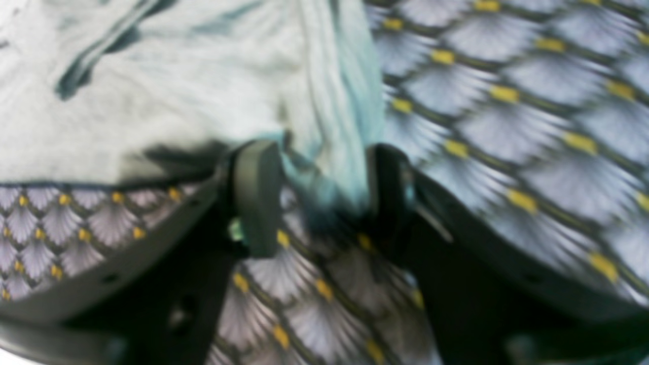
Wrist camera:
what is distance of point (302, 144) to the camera 4.4 inches, roughly.
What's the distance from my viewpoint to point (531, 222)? 4.1 inches, roughly.
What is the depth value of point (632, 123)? It's about 4.0 inches away.
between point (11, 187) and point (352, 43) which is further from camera Point (11, 187) is more distant.
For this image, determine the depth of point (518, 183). The depth is 4.2 inches.
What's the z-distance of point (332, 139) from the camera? About 4.2 inches.
